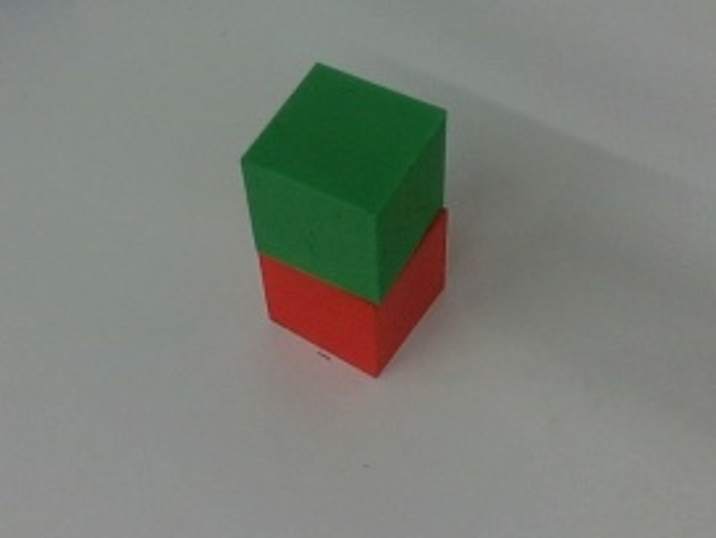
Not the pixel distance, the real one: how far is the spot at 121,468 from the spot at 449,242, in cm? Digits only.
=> 16.0
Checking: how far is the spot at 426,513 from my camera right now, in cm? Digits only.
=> 42.7
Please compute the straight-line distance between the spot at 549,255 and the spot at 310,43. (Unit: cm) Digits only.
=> 16.1
